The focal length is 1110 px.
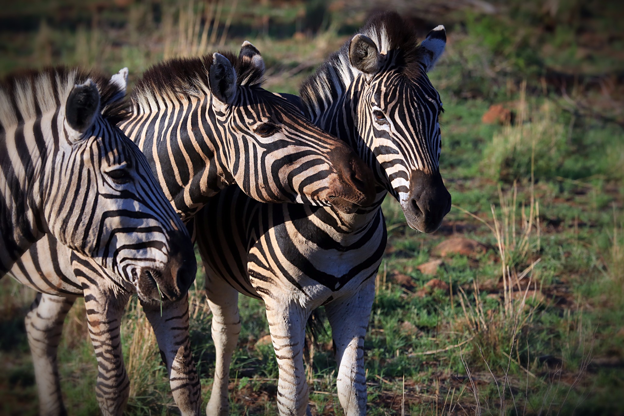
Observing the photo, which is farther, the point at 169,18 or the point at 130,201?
the point at 169,18

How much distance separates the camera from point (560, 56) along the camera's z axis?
27.2 metres

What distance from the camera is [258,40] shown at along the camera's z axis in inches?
1042

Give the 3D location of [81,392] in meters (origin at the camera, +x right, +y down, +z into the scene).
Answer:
(-1.82, 1.46, 8.75)

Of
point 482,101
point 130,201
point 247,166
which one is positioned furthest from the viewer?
point 482,101

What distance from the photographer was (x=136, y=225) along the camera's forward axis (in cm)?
519

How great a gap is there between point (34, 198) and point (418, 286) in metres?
7.04

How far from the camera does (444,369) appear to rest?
9.40 metres

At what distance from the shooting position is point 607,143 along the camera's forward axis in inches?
732

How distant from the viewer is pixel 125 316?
401 inches

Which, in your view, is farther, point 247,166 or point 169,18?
point 169,18

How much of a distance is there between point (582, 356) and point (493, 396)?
32.6 inches

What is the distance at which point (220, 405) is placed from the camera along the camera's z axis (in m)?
8.46

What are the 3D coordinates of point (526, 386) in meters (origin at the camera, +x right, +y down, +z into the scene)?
(1.36, 1.13, 7.04)

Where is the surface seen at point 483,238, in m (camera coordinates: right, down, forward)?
(2.16, 0.38, 13.93)

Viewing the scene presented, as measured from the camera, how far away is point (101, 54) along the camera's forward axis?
23.8 m

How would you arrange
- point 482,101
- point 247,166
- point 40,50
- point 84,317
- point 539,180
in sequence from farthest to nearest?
1. point 40,50
2. point 482,101
3. point 539,180
4. point 84,317
5. point 247,166

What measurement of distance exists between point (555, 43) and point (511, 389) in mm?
20736

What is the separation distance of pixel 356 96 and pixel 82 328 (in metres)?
4.75

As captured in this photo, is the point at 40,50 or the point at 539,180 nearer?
the point at 539,180

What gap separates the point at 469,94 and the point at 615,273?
10.6m

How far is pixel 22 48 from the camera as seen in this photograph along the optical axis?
89.9 ft

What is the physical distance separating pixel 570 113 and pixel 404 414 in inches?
509
